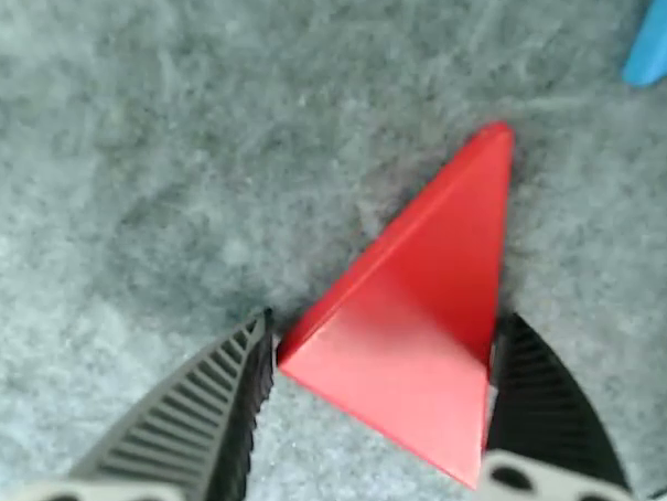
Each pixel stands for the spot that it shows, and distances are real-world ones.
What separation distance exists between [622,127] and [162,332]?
0.099 m

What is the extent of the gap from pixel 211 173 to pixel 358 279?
34 millimetres

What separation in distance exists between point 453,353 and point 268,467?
56mm

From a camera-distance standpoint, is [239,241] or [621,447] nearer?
[239,241]

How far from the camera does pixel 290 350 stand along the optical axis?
10.4 centimetres

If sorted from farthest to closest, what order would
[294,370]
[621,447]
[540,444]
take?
1. [621,447]
2. [294,370]
3. [540,444]

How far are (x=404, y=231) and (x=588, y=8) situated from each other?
48 millimetres

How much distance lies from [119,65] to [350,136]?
40 mm

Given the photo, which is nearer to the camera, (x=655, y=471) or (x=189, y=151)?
(x=189, y=151)

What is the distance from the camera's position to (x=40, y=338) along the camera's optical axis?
4.04 inches

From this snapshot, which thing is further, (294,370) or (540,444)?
(294,370)

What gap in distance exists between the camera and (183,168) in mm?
90

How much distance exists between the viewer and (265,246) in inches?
3.89

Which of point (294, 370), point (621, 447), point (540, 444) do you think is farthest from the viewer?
point (621, 447)

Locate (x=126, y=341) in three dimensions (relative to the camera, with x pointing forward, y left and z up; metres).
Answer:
(0.105, 0.044, -0.019)

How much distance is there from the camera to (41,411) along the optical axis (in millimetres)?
111

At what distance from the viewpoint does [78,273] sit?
3.83 inches

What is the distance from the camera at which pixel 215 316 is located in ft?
0.344

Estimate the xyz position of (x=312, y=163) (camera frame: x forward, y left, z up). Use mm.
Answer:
(92, 4, 16)

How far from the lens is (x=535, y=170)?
0.319 ft

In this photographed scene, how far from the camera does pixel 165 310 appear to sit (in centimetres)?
10.3

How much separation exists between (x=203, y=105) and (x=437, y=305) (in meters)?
0.058

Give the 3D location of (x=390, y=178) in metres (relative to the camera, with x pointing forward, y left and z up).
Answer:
(0.095, -0.011, 0.014)
